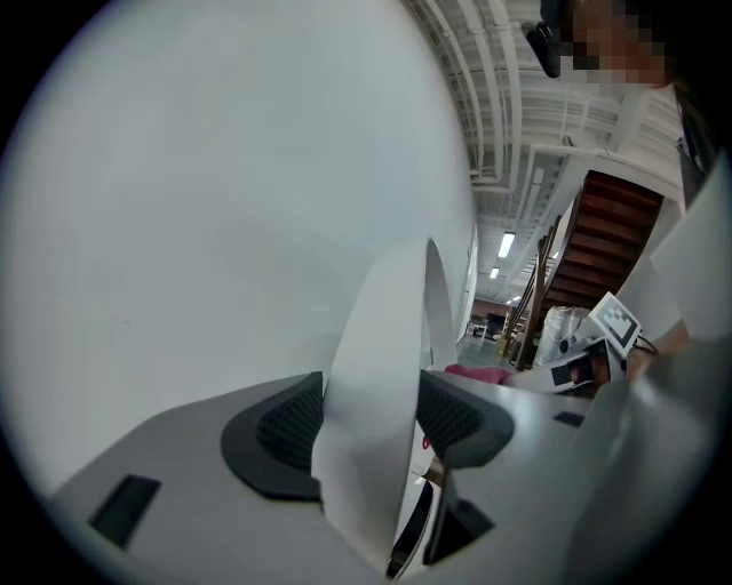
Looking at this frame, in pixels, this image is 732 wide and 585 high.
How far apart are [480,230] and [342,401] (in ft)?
12.719

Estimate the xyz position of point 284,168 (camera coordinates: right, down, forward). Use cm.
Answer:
(-11.0, -16.6, 19.1)

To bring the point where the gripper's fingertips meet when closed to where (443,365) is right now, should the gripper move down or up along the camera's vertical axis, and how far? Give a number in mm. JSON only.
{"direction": "down", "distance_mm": 94}

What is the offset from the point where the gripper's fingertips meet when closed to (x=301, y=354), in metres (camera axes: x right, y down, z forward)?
(-0.120, 0.058, 0.170)

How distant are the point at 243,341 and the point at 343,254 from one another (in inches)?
8.57

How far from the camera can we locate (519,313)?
3.225 metres

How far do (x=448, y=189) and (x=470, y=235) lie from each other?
4.672ft

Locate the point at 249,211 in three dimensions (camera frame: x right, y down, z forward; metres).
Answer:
(-0.140, -0.096, 0.175)

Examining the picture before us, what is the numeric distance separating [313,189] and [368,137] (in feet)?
0.655

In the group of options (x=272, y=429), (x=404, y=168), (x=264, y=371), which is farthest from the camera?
(x=404, y=168)

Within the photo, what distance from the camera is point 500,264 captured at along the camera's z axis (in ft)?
12.672

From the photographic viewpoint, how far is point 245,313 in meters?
0.196

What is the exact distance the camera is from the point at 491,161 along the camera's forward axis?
1.391 meters

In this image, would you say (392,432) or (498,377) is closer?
(392,432)

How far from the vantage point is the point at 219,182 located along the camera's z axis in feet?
0.448

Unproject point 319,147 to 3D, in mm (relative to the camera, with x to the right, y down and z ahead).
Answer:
(-73, -226, 221)

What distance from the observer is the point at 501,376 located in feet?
0.508

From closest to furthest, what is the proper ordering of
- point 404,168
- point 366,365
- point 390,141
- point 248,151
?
1. point 366,365
2. point 248,151
3. point 390,141
4. point 404,168

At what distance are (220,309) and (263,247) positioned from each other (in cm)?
9.4

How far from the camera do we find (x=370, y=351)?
91mm

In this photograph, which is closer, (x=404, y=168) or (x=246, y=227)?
(x=246, y=227)

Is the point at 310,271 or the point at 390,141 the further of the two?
the point at 390,141

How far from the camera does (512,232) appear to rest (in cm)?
239.6

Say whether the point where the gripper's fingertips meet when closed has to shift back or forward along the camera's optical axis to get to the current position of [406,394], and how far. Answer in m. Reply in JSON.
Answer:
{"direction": "back", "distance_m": 0.038}

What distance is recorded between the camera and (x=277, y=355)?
24.2 centimetres

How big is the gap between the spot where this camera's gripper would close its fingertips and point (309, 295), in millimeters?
196

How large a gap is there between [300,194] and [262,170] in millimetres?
62
